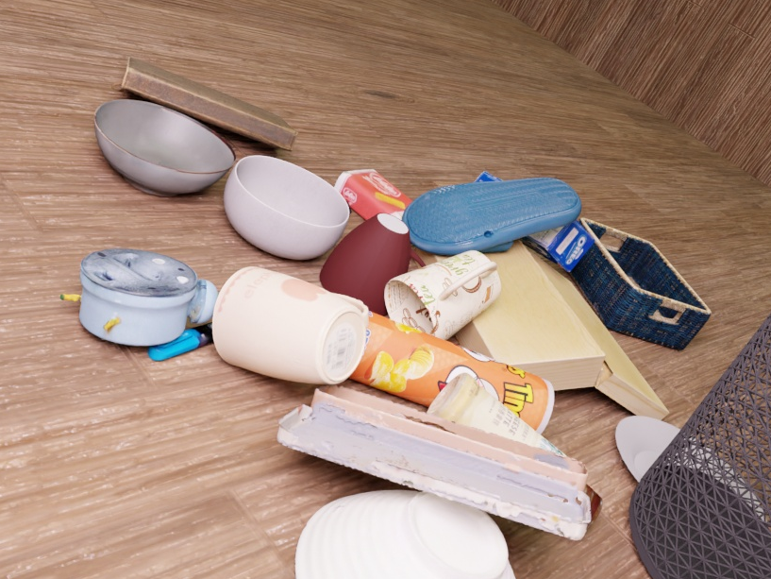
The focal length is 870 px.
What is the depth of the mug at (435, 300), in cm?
85.4
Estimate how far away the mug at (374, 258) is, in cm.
90.3
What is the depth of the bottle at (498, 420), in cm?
73.5
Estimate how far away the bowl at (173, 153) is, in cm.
90.3
